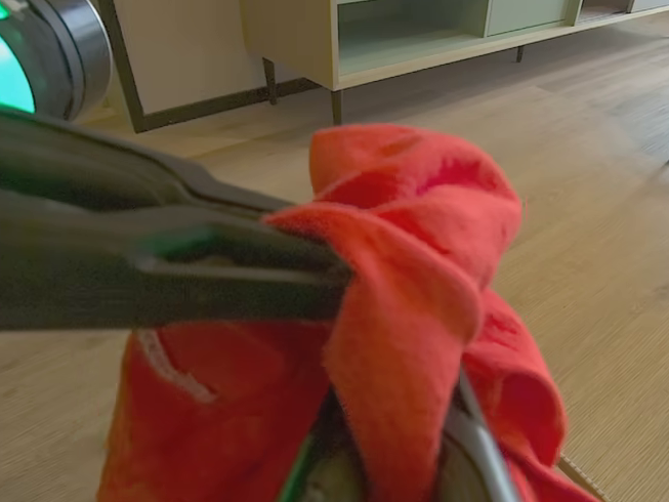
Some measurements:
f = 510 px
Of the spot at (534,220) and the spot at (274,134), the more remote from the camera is the spot at (274,134).
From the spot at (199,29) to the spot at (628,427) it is 53.8 inches.
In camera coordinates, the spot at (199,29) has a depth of 55.9 inches.
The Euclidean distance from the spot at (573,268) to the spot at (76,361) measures 33.0 inches.
